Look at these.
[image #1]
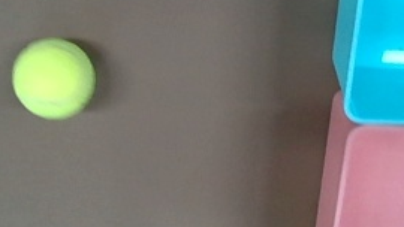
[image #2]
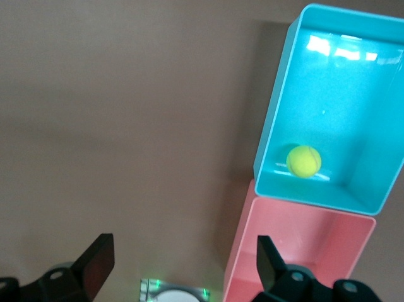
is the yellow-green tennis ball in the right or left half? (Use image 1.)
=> Left.
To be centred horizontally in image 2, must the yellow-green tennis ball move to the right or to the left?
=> Left.
